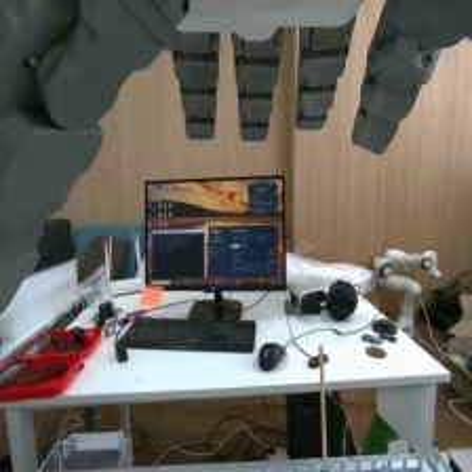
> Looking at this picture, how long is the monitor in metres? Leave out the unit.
0.516
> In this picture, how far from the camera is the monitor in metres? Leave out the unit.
1.063
